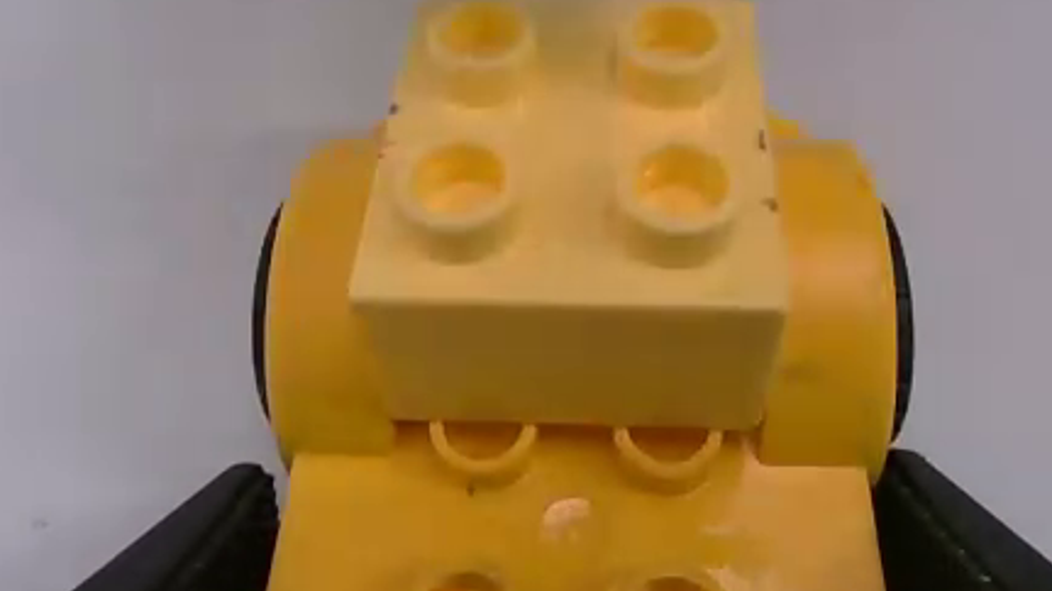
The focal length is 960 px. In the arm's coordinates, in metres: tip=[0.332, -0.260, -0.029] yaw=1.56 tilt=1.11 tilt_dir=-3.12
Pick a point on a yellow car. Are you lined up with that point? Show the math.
Yellow car: pixel (567, 548)
Where the gripper would land if it went straight down: (570, 513)
Error right in the picture ~ 0.001 m
Error up in the picture ~ -0.008 m
Picture right, in the arm's axes = (cos(yaw), sin(yaw)) = (cos(1.56), sin(1.56)) = (0.011, 1.000)
Picture up, in the arm's axes = (-sin(yaw), cos(yaw)) = (-1.000, 0.011)
Move = error right * picture right + error up * picture up = 0.001 * (0.011, 1.000) + (-0.008) * (-1.000, 0.011) = (0.008, 0.001) m
Goal = tip + move = (0.332, -0.260) + (0.008, 0.001) = (0.340, -0.259) m
Length of the move = sqrt(0.008**2 + 0.001**2) = 0.008 m
Lined up (within 0.02 m)? 0.008 < 0.02, so yes
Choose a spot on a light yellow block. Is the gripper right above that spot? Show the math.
Light yellow block: pixel (572, 362)
Where the gripper would land if it went straight down: (570, 513)
Error right in the picture ~ 0.003 m
Error up in the picture ~ 0.003 m
Picture right, in the arm's axes = (cos(yaw), sin(yaw)) = (cos(1.56), sin(1.56)) = (0.011, 1.000)
Picture up, in the arm's axes = (-sin(yaw), cos(yaw)) = (-1.000, 0.011)
Move = error right * picture right + error up * picture up = 0.003 * (0.011, 1.000) + 0.003 * (-1.000, 0.011) = (-0.003, 0.003) m
Goal = tip + move = (0.332, -0.260) + (-0.003, 0.003) = (0.329, -0.257) m
Length of the move = sqrt((-0.003)**2 + 0.003**2) = 0.004 m
Lined up (within 0.02 m)? 0.004 < 0.02, so yes
